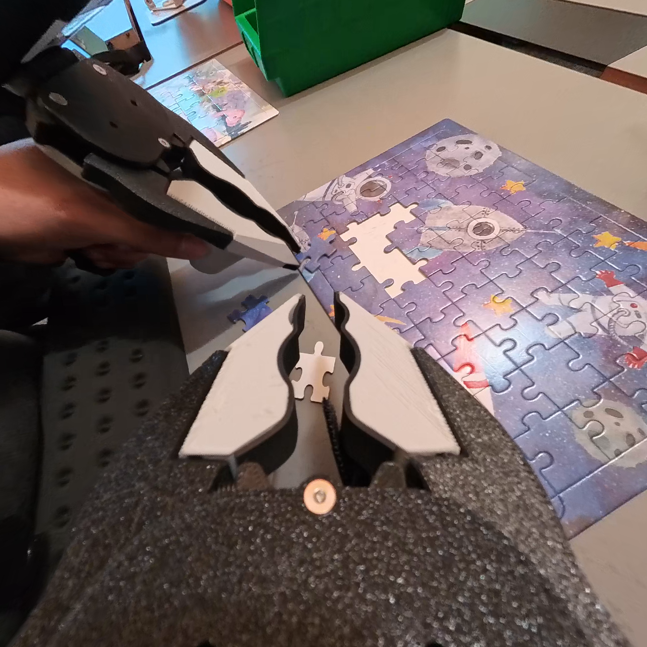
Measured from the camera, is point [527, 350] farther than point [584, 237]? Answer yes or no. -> no
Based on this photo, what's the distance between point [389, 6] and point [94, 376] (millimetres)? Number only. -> 515
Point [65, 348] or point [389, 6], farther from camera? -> point [389, 6]
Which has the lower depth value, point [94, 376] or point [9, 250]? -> point [9, 250]
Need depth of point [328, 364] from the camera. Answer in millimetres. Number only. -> 185
